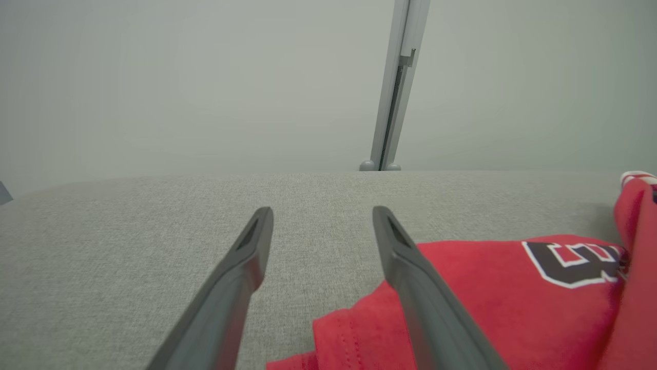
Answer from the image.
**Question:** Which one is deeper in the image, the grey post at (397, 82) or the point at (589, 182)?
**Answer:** The grey post at (397, 82).

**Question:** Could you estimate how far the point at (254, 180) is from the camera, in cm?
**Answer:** 31.0 cm.

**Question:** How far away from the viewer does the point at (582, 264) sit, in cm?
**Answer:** 14.7 cm.

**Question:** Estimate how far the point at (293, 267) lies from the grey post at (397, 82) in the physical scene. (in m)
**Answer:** 0.540 m.

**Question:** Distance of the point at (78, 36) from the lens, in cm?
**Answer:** 45.6 cm.

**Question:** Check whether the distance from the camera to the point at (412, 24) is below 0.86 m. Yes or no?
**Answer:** Yes.

